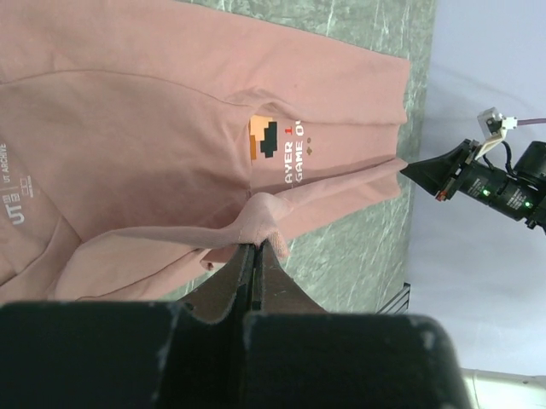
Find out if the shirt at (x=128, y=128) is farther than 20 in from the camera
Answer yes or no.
No.
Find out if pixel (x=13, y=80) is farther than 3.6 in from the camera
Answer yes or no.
Yes.
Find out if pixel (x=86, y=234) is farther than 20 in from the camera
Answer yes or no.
No.
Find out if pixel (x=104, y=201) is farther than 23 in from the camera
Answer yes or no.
No.
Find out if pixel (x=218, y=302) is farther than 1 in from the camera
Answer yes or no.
Yes.
